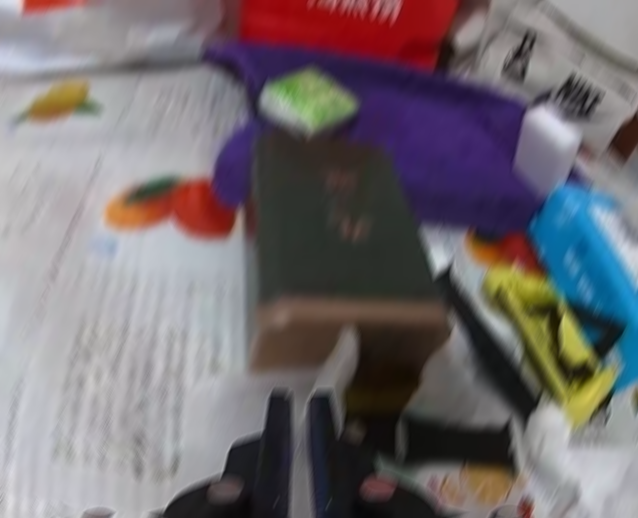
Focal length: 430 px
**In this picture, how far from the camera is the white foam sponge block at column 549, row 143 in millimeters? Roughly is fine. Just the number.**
320

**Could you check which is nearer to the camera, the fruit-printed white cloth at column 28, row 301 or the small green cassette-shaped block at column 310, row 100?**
fruit-printed white cloth

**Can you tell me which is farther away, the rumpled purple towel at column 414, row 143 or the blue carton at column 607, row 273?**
rumpled purple towel

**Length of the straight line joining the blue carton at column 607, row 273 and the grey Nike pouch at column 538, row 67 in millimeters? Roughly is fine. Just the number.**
327

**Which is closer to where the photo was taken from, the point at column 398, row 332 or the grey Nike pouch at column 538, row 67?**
point at column 398, row 332

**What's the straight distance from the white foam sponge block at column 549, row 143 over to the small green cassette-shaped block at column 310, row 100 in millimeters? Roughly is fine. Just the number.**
206

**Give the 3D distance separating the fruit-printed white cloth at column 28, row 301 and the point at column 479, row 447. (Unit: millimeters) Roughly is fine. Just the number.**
242

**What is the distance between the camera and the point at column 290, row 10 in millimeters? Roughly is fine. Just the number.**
390

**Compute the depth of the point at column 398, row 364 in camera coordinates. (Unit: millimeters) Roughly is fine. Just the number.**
179

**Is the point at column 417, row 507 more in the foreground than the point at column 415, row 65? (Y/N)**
Y

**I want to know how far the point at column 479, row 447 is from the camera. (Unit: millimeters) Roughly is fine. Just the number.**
181

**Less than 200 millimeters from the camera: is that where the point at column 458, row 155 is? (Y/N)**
N

